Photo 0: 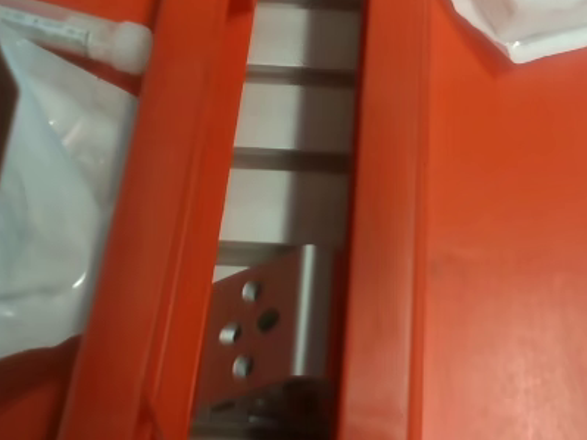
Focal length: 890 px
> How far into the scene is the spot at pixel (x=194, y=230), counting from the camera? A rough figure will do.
260 millimetres
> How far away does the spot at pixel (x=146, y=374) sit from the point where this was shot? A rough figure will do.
200 millimetres
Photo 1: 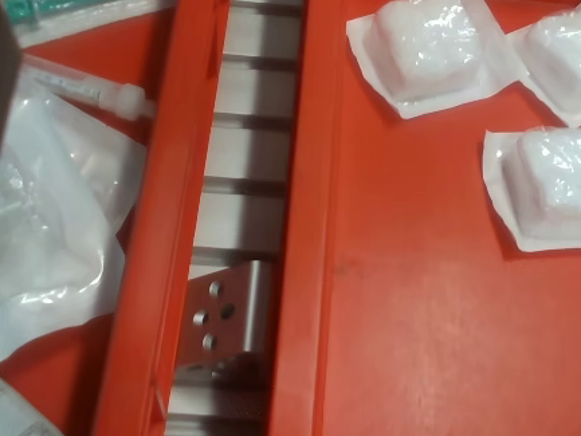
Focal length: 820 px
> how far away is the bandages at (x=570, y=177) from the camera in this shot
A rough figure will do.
392 millimetres
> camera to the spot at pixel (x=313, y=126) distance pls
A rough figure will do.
340 millimetres
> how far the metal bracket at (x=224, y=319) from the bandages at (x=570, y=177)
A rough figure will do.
180 millimetres
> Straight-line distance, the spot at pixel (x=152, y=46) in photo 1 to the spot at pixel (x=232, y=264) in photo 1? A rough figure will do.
136 millimetres
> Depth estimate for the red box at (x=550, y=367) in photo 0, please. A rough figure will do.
276 millimetres
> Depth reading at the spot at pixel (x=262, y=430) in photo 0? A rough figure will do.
267 millimetres
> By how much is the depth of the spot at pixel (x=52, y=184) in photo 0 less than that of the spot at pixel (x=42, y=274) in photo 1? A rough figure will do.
72 millimetres
